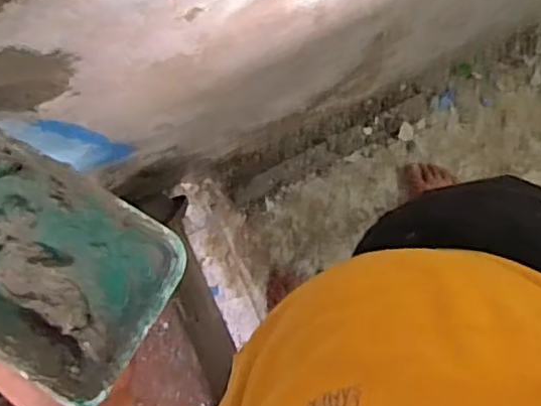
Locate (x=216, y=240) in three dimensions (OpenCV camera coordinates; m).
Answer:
(-0.120, 0.081, 1.386)

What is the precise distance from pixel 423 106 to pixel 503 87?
6.35 inches

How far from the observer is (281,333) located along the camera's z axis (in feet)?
1.448

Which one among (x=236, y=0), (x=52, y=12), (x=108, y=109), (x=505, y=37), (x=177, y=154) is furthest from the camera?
(x=505, y=37)

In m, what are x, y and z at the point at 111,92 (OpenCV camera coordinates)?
(-0.137, -0.096, 0.536)

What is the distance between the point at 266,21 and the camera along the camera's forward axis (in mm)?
532

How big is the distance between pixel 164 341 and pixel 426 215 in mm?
640

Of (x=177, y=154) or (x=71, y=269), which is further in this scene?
(x=177, y=154)

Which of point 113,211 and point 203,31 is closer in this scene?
point 113,211

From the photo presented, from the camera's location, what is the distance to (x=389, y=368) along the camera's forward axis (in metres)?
0.349

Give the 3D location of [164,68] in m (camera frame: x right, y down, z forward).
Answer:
(-0.091, -0.116, 0.540)

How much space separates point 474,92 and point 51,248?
3.733ft

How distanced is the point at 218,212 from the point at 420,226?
0.910 m

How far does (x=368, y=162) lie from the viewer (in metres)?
1.362

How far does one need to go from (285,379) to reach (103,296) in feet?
0.403

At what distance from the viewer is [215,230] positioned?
1386 mm

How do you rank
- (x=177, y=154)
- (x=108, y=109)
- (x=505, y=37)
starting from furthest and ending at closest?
1. (x=505, y=37)
2. (x=177, y=154)
3. (x=108, y=109)

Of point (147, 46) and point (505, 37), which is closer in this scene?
point (147, 46)

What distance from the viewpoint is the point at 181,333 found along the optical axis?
1.042m

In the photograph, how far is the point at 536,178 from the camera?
134.2 cm

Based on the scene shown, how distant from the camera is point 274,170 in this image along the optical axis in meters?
1.369

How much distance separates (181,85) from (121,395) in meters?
0.316

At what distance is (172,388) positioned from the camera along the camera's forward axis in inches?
40.68
